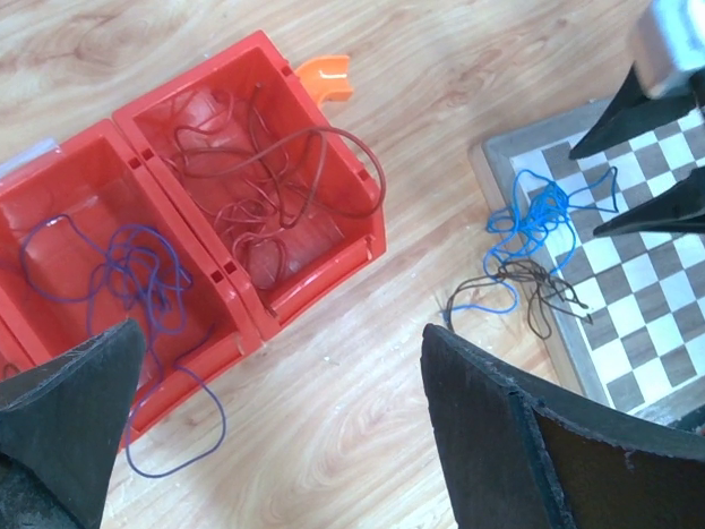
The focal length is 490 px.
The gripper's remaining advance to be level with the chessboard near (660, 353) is 5 in.
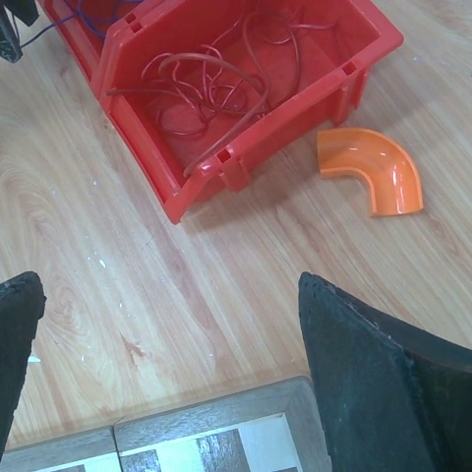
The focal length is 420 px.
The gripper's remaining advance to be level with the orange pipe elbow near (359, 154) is 6 in.
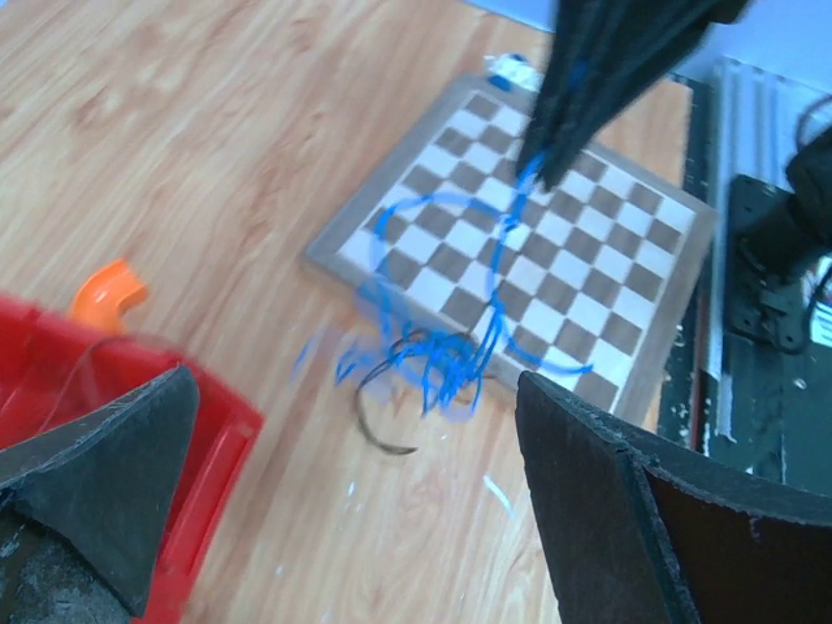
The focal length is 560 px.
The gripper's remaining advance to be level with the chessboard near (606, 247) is 11 in.
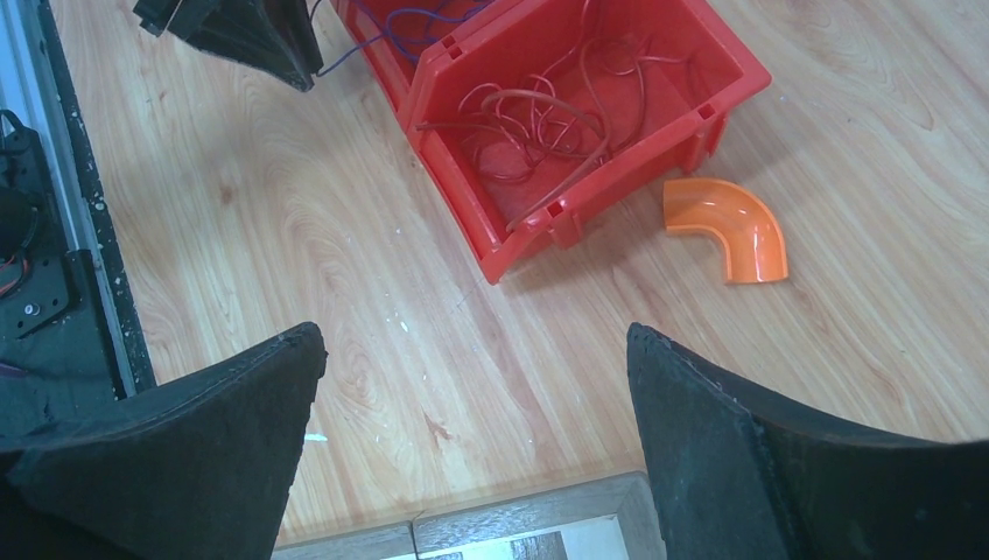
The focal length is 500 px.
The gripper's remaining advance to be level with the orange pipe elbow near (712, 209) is 6 in.
